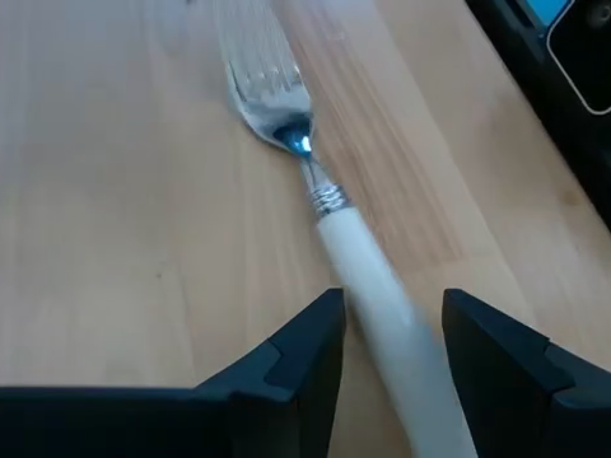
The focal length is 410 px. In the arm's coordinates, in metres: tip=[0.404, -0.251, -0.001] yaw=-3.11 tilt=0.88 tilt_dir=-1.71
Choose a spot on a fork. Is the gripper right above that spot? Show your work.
Fork: at (266, 87)
Going straight down, the gripper lands at: (391, 305)
Offset right in the picture ≈ -0.040 m
Offset up in the picture ≈ 0.071 m
Picture right, in the arm's axes = (cos(yaw), sin(yaw)) = (cos(-3.11), sin(-3.11)) = (-1.000, -0.032)
Picture up, in the arm's axes = (-sin(yaw), cos(yaw)) = (0.032, -1.000)
Move = offset right * picture right + offset up * picture up = -0.040 * (-1.000, -0.032) + 0.071 * (0.032, -1.000) = (0.042, -0.070) m
Goal = tip + move = (0.404, -0.251) + (0.042, -0.070) = (0.446, -0.321) m
Distance to move = sqrt(0.042^2 + (-0.070)^2) = 0.082 m
Lined up (within 0.02 m)? 0.082 >= 0.02, so no
